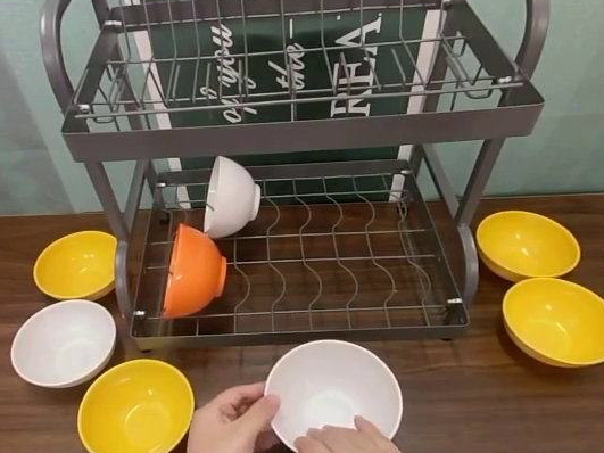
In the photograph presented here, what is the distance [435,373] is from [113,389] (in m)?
0.340

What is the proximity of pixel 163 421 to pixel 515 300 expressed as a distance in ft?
1.288

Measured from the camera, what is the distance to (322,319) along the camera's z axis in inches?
25.55

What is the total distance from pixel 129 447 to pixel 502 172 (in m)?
0.604

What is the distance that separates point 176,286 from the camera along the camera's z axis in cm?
52.2

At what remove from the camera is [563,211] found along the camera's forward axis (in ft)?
2.595

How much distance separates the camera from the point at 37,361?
52.5 centimetres

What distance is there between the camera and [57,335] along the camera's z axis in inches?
21.58

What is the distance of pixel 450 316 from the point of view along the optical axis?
0.614 meters

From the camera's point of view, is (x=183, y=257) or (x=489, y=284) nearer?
(x=183, y=257)

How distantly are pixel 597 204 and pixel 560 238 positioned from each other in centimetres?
18.7

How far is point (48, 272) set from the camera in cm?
61.8

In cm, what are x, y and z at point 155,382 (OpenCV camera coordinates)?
(-14.5, 17.0, 50.8)

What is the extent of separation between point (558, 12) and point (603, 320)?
14.15 inches

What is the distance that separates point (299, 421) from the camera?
46.8 centimetres

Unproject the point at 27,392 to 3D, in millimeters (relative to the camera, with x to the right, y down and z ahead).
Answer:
(-307, 206, 561)

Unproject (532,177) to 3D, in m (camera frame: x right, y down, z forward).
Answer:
(0.318, -0.076, 0.771)

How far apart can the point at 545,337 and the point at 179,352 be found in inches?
15.50

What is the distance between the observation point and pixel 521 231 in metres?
0.664
